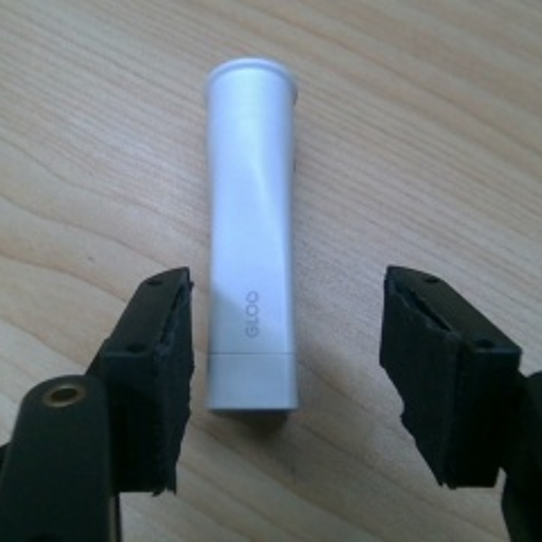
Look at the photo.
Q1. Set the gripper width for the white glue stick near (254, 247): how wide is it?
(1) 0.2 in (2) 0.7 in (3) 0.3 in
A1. 2

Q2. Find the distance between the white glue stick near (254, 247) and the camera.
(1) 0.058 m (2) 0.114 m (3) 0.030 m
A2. 2

